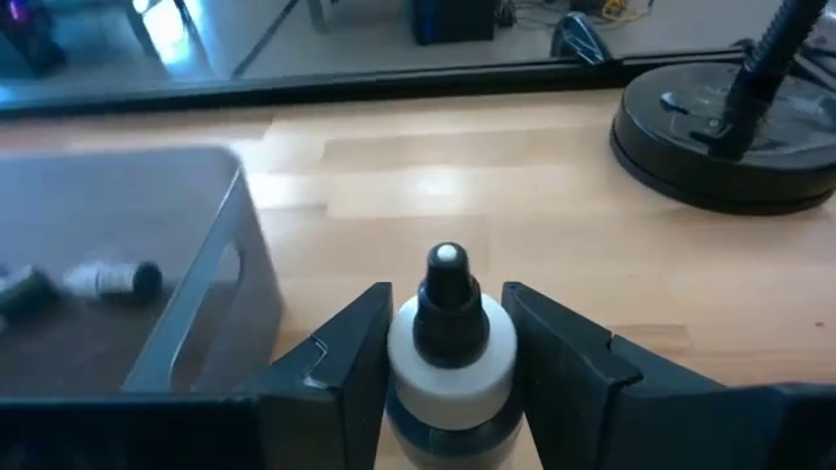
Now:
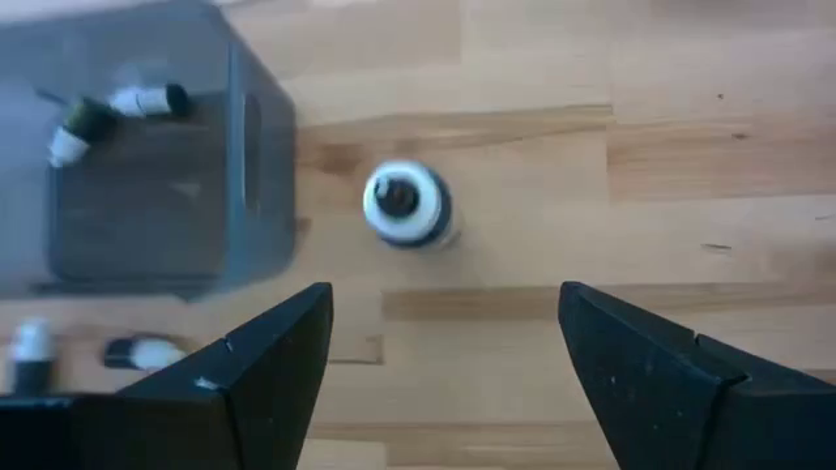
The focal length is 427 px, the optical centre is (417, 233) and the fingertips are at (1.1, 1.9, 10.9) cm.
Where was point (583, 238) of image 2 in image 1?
out of view
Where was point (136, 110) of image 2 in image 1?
[91, 288]
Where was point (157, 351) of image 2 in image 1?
out of view
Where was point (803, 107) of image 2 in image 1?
out of view
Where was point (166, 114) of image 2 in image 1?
[126, 295]
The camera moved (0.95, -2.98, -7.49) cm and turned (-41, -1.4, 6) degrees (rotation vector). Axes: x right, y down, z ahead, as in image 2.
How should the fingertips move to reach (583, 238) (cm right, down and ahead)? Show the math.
Same point in image 1: out of view, so can't triangulate
Depth ≈ 23.4 cm
Right of the camera = (x - centre x) · depth / focal length = (583 - 417) · 23.4 / 427 = 9.1 cm
Down from the camera = (y - centre y) · depth / focal length = (238 - 233) · 23.4 / 427 = 0.3 cm
From the fingertips = (right, down, depth) - fingertips = (9.1, 0.3, 23.4) - (1.1, 1.9, 10.9) = (8.0, -1.6, 12.5) cm
Would the fingertips close on that exact spot? no
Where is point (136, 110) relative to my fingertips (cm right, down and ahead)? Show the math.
Same point in image 1: (91, 288)
Lens distortion: small
Without the rotation = (91, 288) rotated by (41, 1.4, -6) degrees = (50, -5)
Disparity in y = -5 - 110 = -115 px
Pixels from centre = -5 - 233 = -238 px
Depth = (focal length · move down - pixels from centre · move ahead) / disparity = (427 · (-2.98) - (-238) · (-7.49)) / (-115) = (-1272.46 - 1782.62) / (-115) = -3055.08 / (-115) = 26.6 cm
Right of the camera ≈ -17.7 cm
Down from the camera ≈ -7.8 cm
From the fingertips = (right, down, depth) - fingertips = (-17.7, -7.8, 26.6) - (1.1, 1.9, 10.9) = (-18.8, -9.7, 15.7) cm
Would the fingertips close on that exact spot? no
